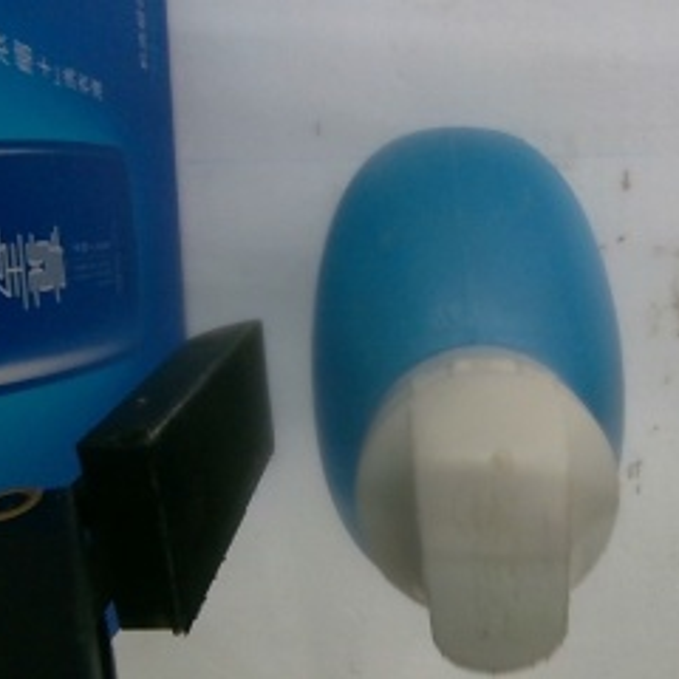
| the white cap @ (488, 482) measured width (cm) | 3.2 |
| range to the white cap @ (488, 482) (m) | 0.068 |
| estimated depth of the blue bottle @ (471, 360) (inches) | 3.1 |
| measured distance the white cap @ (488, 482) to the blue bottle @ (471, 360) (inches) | 0.7 |
